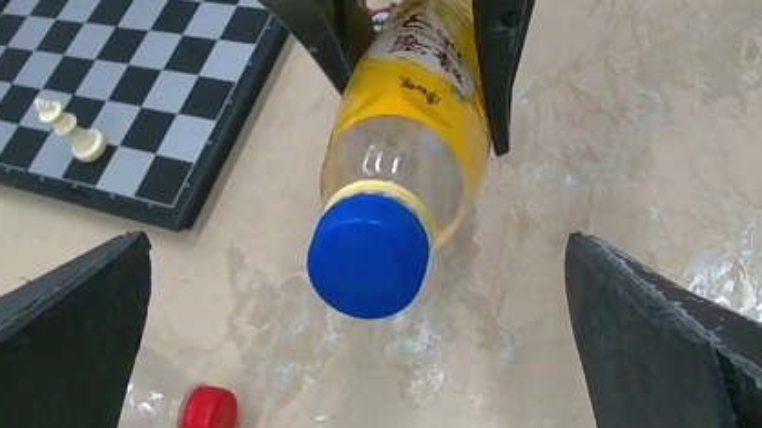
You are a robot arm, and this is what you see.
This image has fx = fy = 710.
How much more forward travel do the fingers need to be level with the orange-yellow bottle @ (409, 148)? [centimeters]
5.7 cm

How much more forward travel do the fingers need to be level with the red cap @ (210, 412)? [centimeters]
6.4 cm

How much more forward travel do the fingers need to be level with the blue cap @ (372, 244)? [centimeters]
1.8 cm

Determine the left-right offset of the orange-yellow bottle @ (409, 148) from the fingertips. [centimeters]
Right by 1.3 cm

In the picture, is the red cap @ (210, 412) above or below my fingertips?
Below

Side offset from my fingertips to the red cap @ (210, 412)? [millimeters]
Left by 91 mm

